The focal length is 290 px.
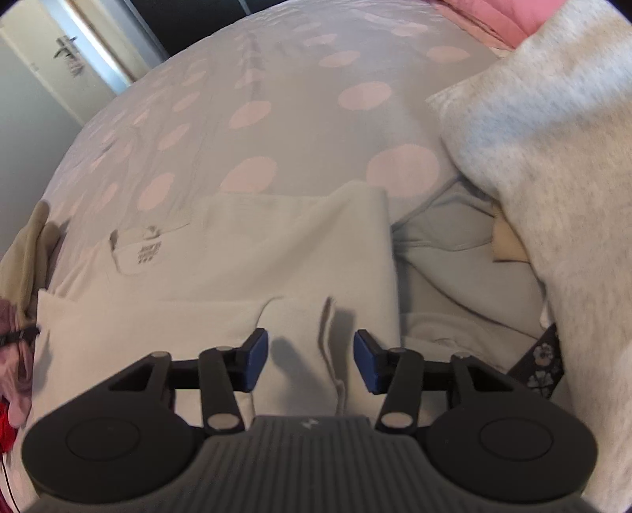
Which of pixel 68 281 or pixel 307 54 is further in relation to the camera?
pixel 307 54

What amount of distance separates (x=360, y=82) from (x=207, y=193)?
0.259m

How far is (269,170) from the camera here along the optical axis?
0.321 m

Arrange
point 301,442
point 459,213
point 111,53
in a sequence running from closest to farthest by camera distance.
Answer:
point 301,442 < point 459,213 < point 111,53

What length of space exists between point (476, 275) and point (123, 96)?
1365 mm

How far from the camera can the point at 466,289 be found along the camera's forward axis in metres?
0.181

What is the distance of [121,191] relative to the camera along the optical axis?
1.449 ft

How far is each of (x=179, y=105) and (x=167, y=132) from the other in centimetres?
11.2

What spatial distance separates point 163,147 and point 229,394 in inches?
20.68

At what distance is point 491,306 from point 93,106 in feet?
8.260

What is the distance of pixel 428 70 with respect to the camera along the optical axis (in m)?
0.328

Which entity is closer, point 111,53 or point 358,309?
point 358,309

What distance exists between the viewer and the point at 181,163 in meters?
0.401

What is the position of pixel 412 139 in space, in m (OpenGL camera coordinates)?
(0.103, 0.133, -0.276)

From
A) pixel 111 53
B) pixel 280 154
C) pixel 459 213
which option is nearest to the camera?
pixel 459 213

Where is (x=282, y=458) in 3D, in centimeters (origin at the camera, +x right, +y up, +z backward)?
(-0.6, -3.5, -4.6)

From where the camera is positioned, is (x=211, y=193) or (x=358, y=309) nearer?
(x=358, y=309)

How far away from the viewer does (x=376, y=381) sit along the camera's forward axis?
0.095 meters

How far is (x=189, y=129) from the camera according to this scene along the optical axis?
452mm

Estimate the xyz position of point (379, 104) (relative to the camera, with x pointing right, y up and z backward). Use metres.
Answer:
(0.081, 0.200, -0.318)

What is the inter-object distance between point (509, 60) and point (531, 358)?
0.639 ft

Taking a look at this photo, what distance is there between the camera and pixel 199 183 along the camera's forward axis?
35.9 cm

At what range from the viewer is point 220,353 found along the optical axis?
95 mm
